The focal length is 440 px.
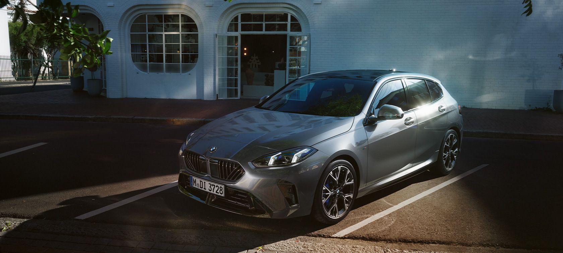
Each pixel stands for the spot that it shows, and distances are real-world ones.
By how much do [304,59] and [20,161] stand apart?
10595 millimetres

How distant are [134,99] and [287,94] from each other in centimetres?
1165

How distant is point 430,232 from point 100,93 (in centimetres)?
1643

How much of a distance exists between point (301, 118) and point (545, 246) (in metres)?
2.62

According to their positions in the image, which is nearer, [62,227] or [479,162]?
[62,227]

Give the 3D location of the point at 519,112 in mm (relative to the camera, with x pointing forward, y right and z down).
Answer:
(13781, 7408, -432)

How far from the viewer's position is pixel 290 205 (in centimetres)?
410

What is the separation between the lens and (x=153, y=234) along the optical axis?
4207 millimetres

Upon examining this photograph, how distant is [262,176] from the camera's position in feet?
13.2

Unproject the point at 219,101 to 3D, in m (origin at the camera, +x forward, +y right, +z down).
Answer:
(15.77, -2.22, -0.89)

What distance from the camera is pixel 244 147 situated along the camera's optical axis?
4246 mm

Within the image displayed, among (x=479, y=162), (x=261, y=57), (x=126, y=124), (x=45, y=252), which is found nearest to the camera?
(x=45, y=252)

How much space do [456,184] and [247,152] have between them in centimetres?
333

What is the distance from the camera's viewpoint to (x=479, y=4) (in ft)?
46.8

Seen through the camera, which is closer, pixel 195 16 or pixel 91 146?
pixel 91 146

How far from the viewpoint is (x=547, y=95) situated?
14.4m

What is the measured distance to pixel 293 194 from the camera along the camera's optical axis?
4.09m

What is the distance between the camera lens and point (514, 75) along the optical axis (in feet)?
47.5

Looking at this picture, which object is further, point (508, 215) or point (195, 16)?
point (195, 16)

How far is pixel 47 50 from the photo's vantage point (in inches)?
1545

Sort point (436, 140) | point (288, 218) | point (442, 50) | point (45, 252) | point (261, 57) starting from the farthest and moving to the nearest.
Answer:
point (261, 57) > point (442, 50) > point (436, 140) > point (288, 218) > point (45, 252)

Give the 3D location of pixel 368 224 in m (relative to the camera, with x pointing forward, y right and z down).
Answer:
(4.53, 0.89, 1.00)

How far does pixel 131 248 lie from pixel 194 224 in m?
0.73
